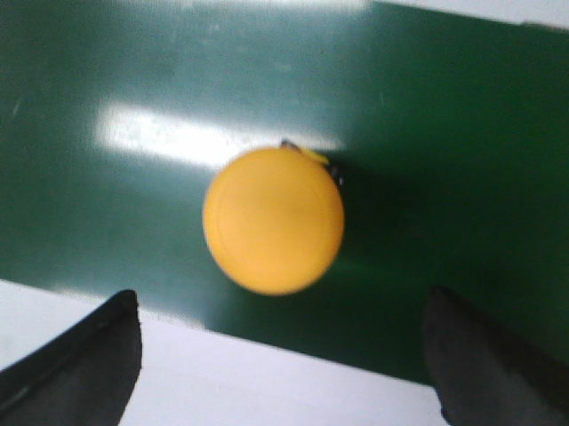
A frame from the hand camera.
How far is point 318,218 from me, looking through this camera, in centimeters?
11.8 cm
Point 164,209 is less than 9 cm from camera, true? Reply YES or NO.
NO
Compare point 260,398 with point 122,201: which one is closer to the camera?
Point 122,201
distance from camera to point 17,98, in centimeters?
20.0 cm
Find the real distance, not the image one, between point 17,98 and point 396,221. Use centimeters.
17.7 cm
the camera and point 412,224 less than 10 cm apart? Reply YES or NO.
NO
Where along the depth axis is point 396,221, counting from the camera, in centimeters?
18.5 cm
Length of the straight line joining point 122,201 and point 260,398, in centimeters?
15.4 cm
